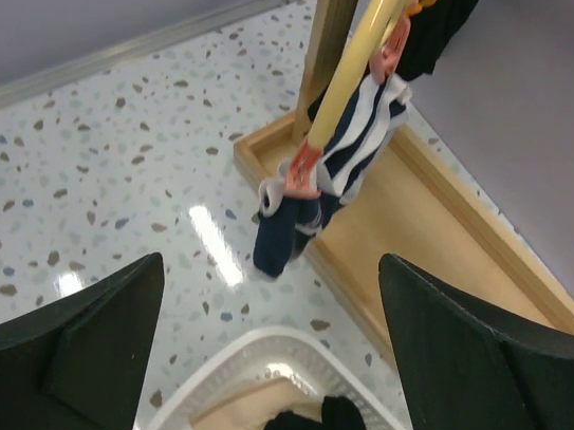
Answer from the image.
Query: Which is farther from the spot the photo was taken from, point column 61, row 12 or point column 279, row 241?
Result: Point column 61, row 12
Query: Which would the camera see as farther away: point column 323, row 202 or point column 53, row 171?
Result: Point column 53, row 171
Query: Tell me the distance from the viewpoint to point column 59, row 150. Say it as you would aloud.
Result: Sixty-one centimetres
Query: Guess how far point column 292, row 144 is from the lens. Say it as you would aloud.
Result: Sixty-five centimetres
Query: Tell me the distance from the viewpoint to point column 5, row 94. Say it as you would aloud.
Result: Sixty-six centimetres
Query: What is the Euclidean distance between point column 279, row 241 and point column 5, row 94? Say it as you would aloud.
Result: Sixty centimetres
Query: Length of the straight line joining point column 61, row 12 and point column 323, row 202? Say it as you would aloud.
Result: Fifty-nine centimetres
